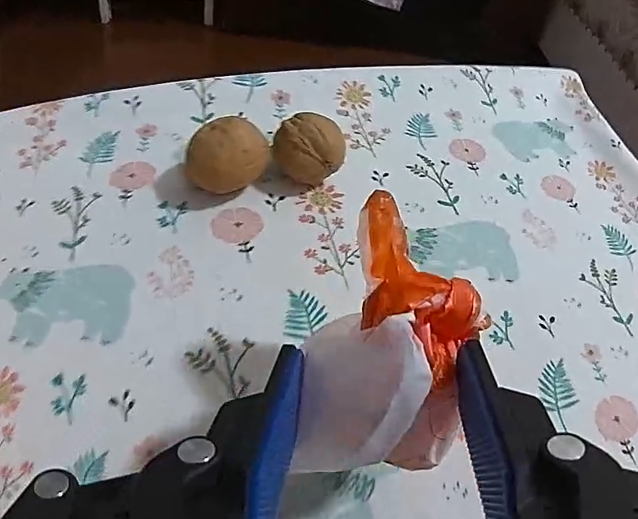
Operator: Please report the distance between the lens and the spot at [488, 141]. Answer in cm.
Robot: 28.0 cm.
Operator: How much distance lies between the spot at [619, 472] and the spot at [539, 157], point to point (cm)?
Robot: 24.6 cm.
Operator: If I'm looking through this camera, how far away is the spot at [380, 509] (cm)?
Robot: 14.8 cm.
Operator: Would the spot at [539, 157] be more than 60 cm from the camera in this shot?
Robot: No.
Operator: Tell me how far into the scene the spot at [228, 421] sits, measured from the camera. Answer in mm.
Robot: 93 mm.
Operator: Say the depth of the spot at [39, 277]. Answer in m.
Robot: 0.191 m.
